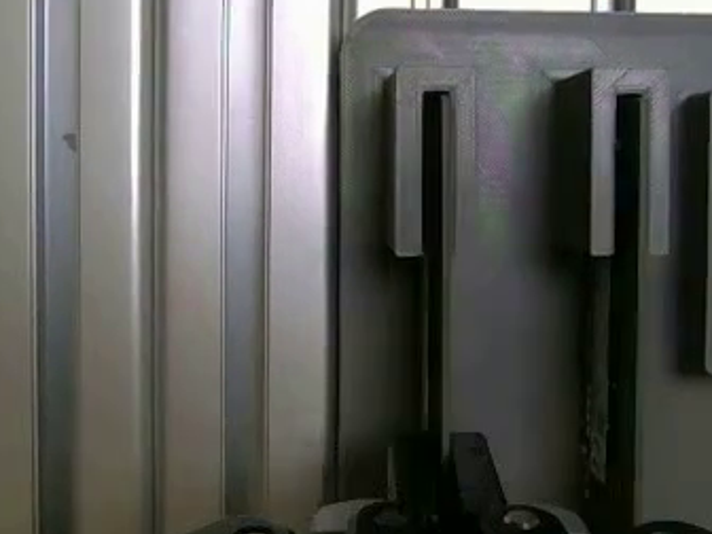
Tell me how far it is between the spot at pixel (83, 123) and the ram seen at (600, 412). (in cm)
12.4
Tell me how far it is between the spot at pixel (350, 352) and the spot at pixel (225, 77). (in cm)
6.5
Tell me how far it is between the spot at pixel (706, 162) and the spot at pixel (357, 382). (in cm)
8.6
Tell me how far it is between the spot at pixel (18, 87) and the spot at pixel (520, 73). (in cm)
10.7
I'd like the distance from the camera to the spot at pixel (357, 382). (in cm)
18.2
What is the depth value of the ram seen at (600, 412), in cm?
16.9
